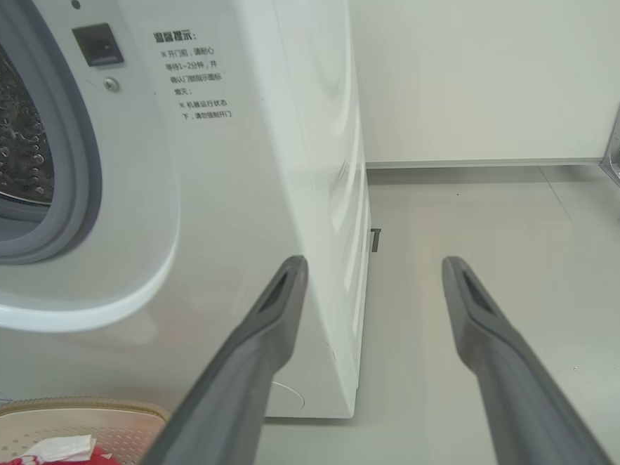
The surface at [161, 397] sits deeper in the scene than the surface at [334, 123], by 0.084m.
Relative to the camera, the surface at [523, 111] sits at a depth of 0.699m.
Seen from the camera, of the surface at [248, 176] and the surface at [575, 310] the further one is the surface at [575, 310].
